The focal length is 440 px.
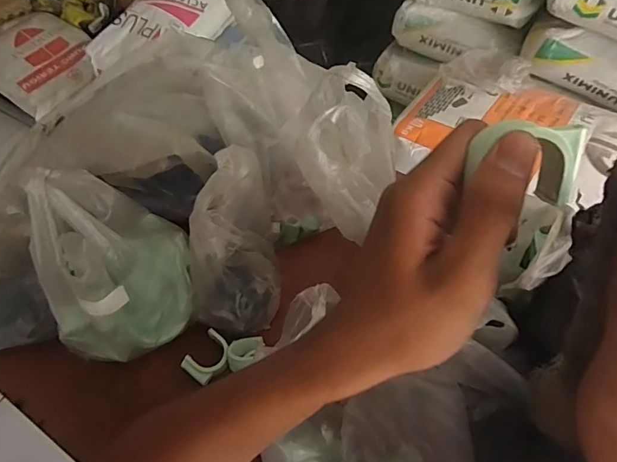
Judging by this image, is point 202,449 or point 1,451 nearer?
point 202,449

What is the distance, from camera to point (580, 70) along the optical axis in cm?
105.9

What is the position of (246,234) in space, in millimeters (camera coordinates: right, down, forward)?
(-59, 3, 407)

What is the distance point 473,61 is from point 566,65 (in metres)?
0.218

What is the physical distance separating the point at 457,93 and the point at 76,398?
0.958 m

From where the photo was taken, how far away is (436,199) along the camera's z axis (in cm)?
19.2

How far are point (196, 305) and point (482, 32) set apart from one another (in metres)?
1.105

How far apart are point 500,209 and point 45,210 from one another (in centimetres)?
30.6

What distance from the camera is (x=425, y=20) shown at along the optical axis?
48.89 inches

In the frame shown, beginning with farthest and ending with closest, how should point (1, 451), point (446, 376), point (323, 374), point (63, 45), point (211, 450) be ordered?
point (63, 45)
point (1, 451)
point (446, 376)
point (211, 450)
point (323, 374)

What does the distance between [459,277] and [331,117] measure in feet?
0.723

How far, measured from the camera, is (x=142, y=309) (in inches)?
16.46

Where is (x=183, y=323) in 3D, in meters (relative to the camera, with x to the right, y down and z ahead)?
(-0.126, 0.093, 0.430)

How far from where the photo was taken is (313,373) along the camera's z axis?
226mm

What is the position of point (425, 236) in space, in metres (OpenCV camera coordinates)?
(0.048, 0.002, 0.189)

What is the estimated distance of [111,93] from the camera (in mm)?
476

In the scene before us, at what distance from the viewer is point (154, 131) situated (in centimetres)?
40.6

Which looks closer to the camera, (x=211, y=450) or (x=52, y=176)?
(x=211, y=450)

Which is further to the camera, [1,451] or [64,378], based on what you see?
[1,451]

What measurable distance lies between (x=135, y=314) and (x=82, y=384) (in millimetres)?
103

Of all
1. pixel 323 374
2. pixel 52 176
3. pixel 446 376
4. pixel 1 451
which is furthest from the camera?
pixel 1 451

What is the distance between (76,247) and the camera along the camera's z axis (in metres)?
0.327

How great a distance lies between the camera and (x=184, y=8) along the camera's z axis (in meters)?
1.271
